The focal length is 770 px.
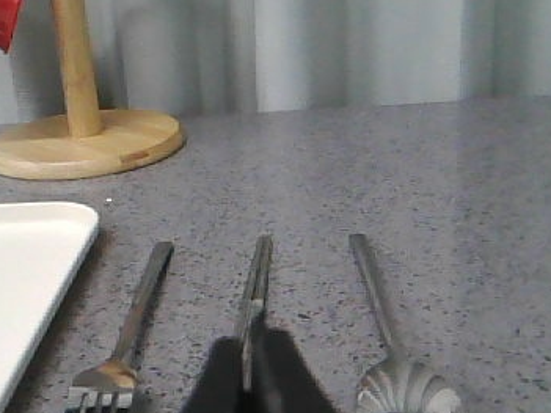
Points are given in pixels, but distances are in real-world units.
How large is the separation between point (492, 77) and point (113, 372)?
0.50 meters

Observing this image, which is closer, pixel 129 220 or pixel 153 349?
pixel 153 349

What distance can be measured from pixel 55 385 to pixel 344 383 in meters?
0.11

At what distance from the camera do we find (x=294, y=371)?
10.0 centimetres

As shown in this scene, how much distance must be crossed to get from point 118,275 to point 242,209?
10.1cm

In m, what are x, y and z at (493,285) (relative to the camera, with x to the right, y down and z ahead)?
(0.101, 0.036, 0.366)

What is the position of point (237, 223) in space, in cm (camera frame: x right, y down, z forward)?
(-2.2, 1.0, 44.4)

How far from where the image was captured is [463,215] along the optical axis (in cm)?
44.1

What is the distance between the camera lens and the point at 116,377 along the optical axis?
28.1 centimetres

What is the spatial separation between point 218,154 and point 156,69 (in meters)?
0.14

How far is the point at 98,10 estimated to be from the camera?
2.095 feet

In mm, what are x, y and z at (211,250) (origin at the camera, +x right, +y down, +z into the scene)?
(-34, 23, 412)

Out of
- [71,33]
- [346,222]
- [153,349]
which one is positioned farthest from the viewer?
[71,33]

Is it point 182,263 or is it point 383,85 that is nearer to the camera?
point 182,263

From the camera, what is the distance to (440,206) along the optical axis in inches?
17.98

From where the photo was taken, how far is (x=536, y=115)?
62.0cm

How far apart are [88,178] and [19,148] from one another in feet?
0.24

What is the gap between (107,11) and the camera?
2.104 ft

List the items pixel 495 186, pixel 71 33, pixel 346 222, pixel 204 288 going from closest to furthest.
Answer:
1. pixel 204 288
2. pixel 346 222
3. pixel 495 186
4. pixel 71 33

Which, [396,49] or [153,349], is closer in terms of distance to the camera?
[153,349]

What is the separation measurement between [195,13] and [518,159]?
0.961 ft

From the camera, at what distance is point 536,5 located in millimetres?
656

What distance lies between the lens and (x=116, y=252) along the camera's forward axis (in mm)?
414
